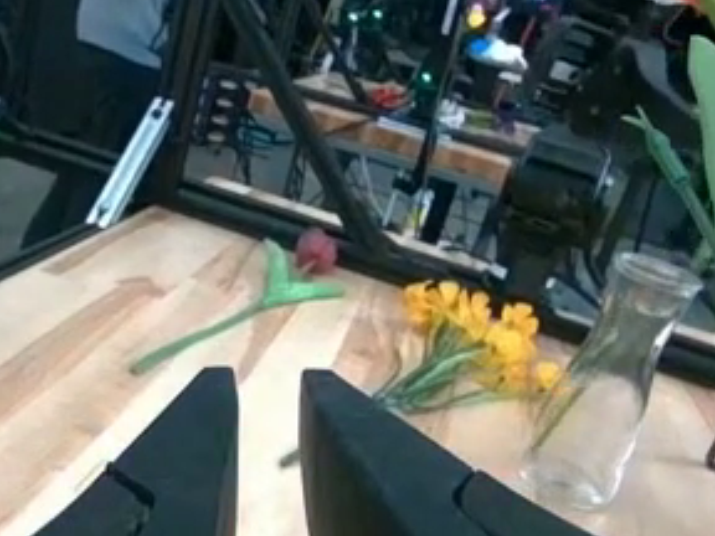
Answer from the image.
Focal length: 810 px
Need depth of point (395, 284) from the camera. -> 0.788 meters.
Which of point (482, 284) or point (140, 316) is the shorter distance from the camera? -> Point (140, 316), I think.
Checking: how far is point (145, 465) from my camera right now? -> The camera is 0.073 meters from point (145, 465).
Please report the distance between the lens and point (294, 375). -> Around 0.542 meters.
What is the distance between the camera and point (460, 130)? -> Roughly 1.922 meters from the viewpoint.
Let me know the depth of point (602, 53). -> Around 0.490 meters.
